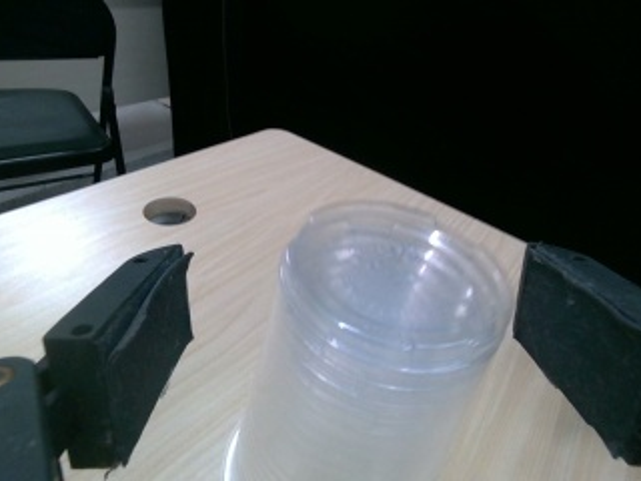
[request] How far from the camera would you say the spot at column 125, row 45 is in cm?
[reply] 155.4 cm
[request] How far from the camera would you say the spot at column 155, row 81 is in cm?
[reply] 171.7 cm
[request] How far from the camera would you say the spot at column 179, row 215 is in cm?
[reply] 41.7 cm
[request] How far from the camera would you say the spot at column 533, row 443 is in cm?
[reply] 28.1 cm
